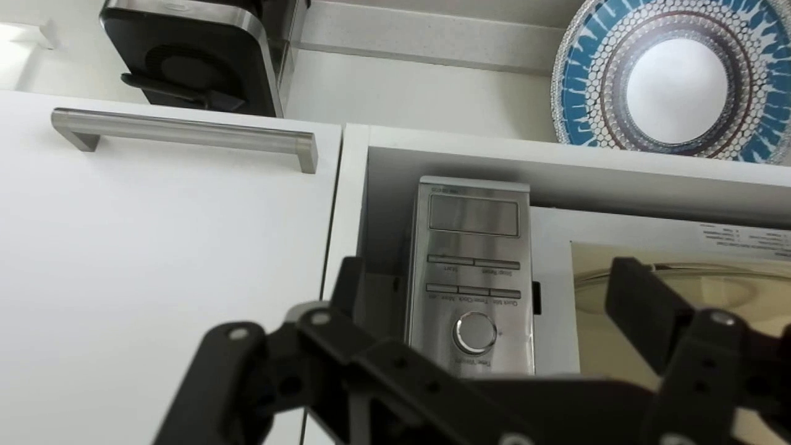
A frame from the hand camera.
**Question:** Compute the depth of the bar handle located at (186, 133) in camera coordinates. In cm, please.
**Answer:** 31

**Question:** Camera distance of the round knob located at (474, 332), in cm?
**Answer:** 30

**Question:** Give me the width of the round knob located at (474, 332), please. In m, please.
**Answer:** 0.03

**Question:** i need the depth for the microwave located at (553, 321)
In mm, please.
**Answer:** 347

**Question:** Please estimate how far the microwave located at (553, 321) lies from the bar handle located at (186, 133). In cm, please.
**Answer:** 30

